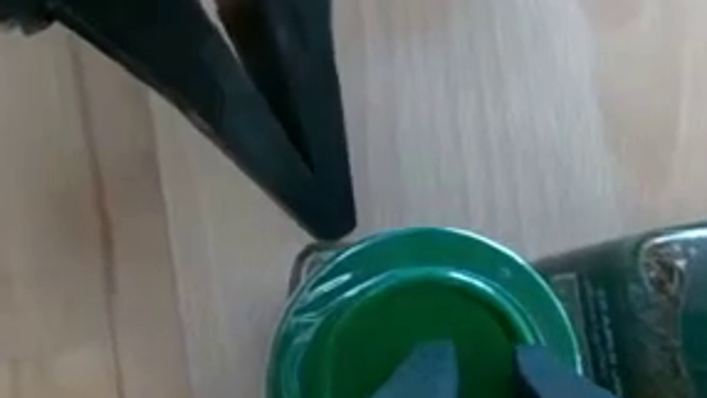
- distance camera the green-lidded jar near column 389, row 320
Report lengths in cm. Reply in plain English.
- From the lens, the green-lidded jar near column 389, row 320 is about 10.8 cm away.
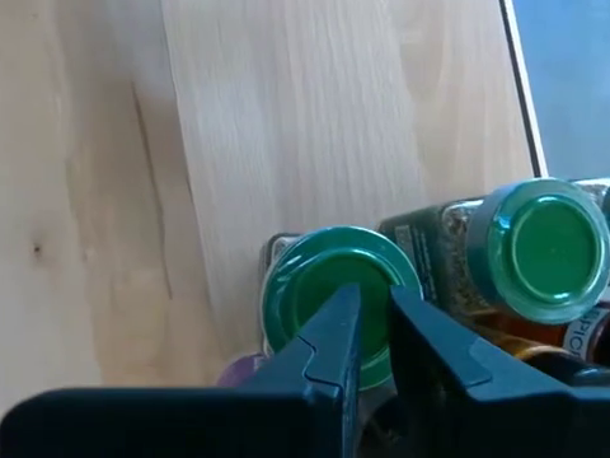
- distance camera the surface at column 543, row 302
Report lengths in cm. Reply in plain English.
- From the lens, the surface at column 543, row 302 is about 11.6 cm away.
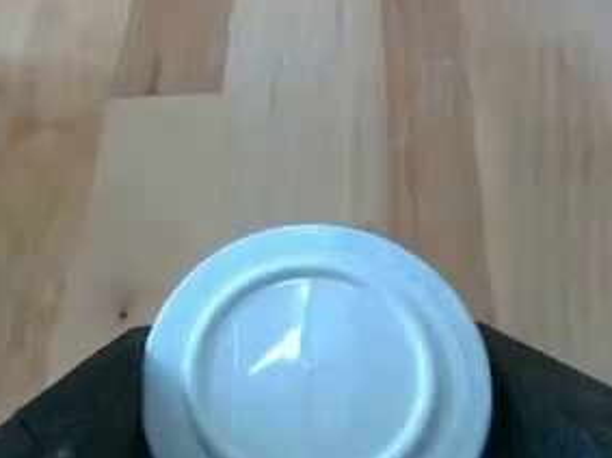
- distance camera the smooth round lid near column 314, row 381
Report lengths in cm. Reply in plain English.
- From the lens, the smooth round lid near column 314, row 381 is about 8.6 cm away.
